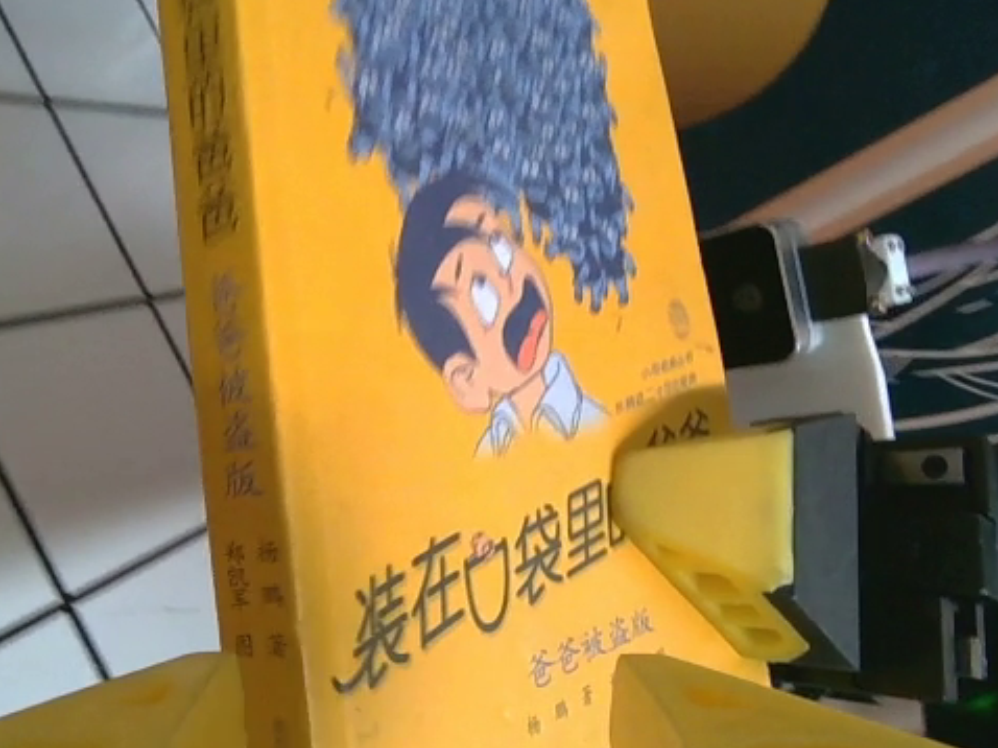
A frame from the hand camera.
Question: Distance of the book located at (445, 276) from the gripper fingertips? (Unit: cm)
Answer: approx. 6.8 centimeters

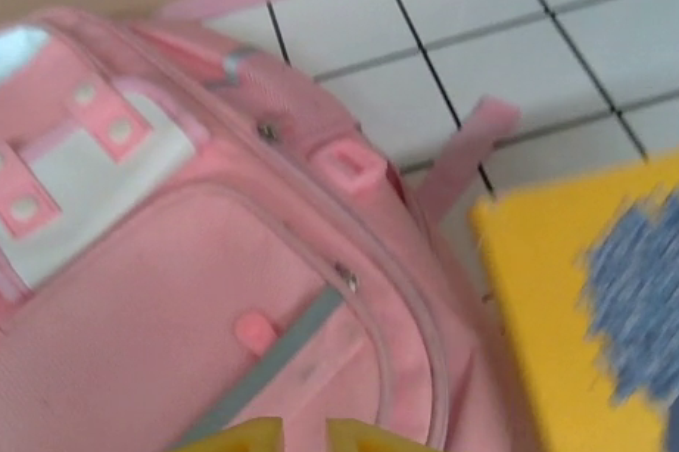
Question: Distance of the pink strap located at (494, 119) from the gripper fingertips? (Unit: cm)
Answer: approx. 34.9 centimeters

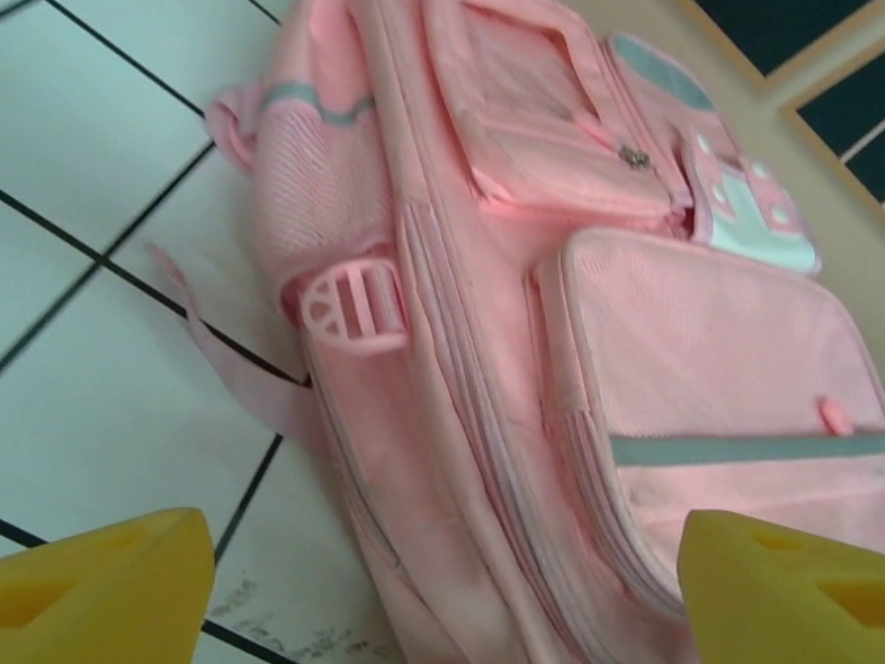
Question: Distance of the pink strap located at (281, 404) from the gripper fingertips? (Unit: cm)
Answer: approx. 18.4 centimeters

